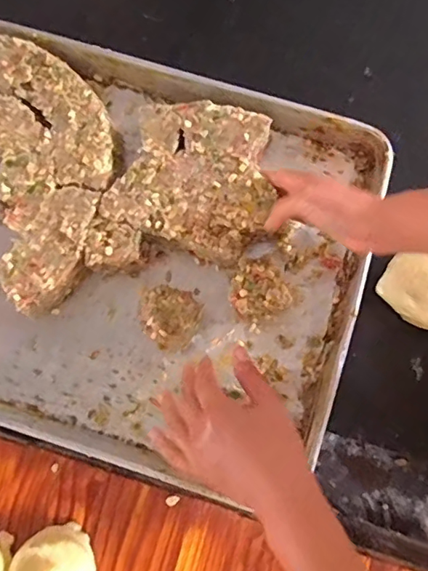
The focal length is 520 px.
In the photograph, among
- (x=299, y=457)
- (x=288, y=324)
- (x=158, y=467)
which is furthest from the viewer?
(x=288, y=324)

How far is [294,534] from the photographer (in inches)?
14.50

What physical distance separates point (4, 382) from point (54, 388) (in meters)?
0.050

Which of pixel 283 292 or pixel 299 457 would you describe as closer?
pixel 299 457

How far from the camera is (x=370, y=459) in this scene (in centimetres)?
53.8

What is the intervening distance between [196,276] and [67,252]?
0.452 feet

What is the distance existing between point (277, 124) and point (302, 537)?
0.417 m

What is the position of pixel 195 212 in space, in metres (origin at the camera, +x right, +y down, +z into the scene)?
(-0.018, -0.074, 0.518)

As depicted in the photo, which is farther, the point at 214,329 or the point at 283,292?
the point at 214,329

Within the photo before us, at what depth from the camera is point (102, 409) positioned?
54.1 centimetres

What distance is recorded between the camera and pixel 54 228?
0.529 m

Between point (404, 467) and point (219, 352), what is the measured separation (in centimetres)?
22.5

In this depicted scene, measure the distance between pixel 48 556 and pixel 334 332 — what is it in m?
0.331

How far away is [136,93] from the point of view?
602 millimetres

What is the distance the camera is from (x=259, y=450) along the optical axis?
1.289 ft

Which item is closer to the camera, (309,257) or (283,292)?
(283,292)

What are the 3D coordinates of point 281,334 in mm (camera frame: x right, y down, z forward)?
(72, 51, 540)

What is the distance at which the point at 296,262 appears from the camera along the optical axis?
551mm

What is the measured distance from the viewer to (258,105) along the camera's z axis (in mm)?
563

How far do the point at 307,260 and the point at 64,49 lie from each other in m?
0.362

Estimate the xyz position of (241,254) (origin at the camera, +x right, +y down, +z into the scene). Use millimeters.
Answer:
(28, -32, 511)

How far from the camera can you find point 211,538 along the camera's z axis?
49.5 cm

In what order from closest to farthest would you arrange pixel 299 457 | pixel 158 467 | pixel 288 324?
pixel 299 457 < pixel 158 467 < pixel 288 324
